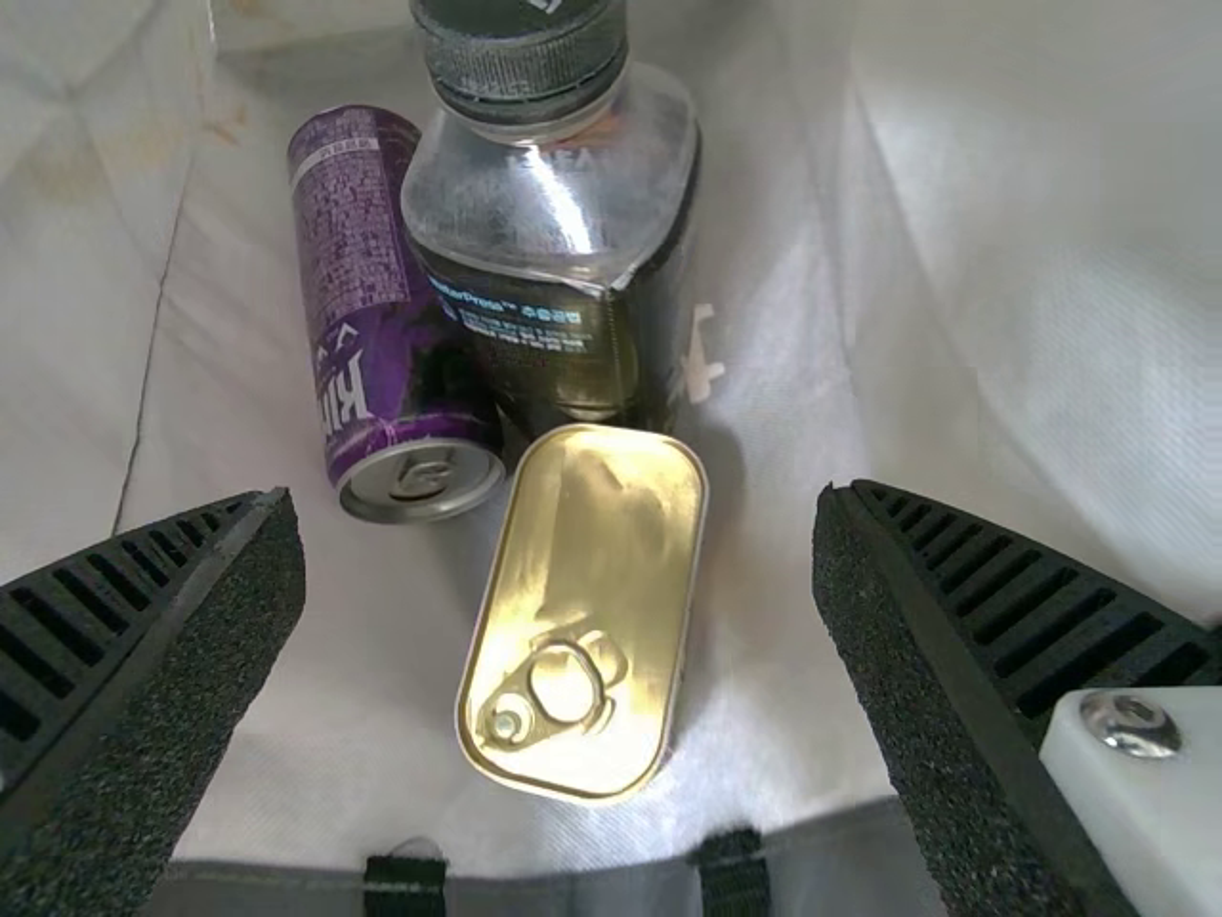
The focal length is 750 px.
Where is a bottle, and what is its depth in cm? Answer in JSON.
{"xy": [548, 190], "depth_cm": 14.3}
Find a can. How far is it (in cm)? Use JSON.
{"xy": [405, 400], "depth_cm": 21.8}
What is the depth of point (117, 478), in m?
0.275
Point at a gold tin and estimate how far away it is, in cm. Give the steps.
Location: (575, 663)
Edges: (549, 794), (617, 429)
Size in the image = √((617 - 549)² + (794 - 429)²) = 371 px
Real size ≈ 9.6 cm
Distance from the camera = focal length · real size / size in the image = 750 · 9.6 / 371 = 19.4 cm
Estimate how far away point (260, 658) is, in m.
0.101
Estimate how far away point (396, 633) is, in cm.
24.8
